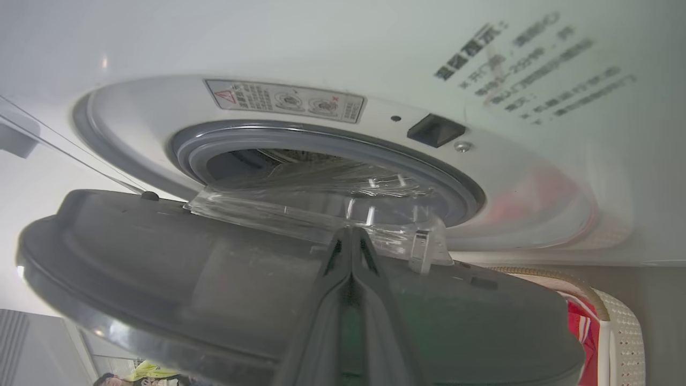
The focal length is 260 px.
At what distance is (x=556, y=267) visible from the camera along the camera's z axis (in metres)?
0.34

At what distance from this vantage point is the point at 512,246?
0.32 metres

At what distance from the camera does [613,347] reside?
26.5 centimetres

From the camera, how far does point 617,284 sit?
11.91 inches
